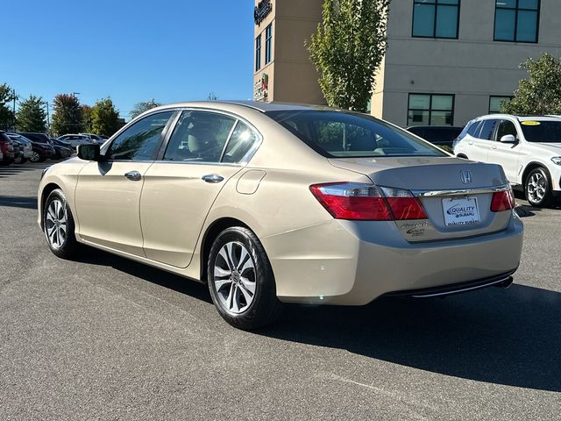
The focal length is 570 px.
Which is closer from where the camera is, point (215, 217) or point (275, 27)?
point (215, 217)

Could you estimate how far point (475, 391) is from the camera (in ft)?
10.4

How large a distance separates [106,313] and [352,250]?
213 cm

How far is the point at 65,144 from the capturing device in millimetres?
38281

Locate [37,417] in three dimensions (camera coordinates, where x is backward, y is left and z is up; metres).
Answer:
(-2.82, 1.21, -1.03)

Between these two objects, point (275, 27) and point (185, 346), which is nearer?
point (185, 346)

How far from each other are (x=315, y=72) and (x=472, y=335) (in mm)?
32363

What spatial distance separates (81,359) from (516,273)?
4338 mm

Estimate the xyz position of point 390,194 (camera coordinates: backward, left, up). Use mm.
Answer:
(-3416, -661, 97)

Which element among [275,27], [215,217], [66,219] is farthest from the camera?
[275,27]

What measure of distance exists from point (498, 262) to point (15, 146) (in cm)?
2553

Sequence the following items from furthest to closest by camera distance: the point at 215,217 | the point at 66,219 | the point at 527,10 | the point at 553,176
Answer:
1. the point at 527,10
2. the point at 553,176
3. the point at 66,219
4. the point at 215,217

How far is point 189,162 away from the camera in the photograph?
4484mm

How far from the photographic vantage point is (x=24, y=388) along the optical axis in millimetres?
3137

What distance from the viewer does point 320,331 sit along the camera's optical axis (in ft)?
13.4

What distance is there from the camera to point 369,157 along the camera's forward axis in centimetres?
393

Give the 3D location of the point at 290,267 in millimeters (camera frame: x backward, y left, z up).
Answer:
(-3604, -64, -358)

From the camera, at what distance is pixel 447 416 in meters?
2.89

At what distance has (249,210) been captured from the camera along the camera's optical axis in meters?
3.82

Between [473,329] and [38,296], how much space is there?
3.52 meters

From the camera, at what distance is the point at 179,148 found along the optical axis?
4.71 m

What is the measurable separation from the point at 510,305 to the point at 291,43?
3146 centimetres

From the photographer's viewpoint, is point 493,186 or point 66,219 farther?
point 66,219
